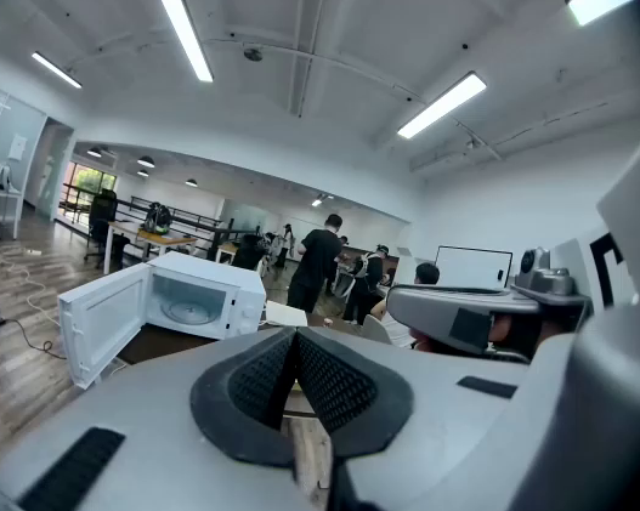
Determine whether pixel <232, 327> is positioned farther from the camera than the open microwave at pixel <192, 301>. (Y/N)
N
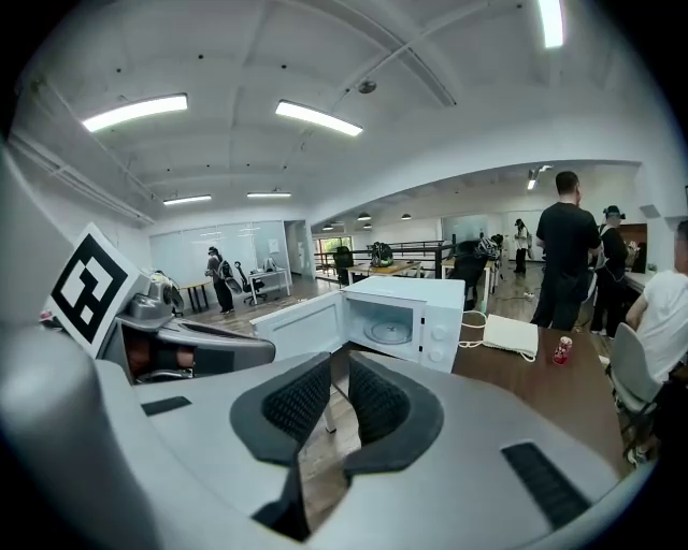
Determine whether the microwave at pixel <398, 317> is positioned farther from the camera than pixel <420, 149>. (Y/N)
N
